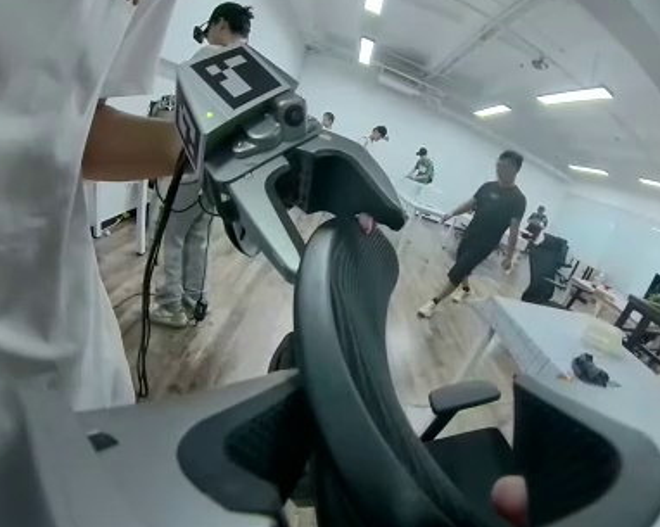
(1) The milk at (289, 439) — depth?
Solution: not found
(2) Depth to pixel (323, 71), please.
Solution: roughly 492 cm
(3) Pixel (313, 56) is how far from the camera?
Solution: roughly 486 cm
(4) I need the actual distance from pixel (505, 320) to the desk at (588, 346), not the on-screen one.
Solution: roughly 43 cm
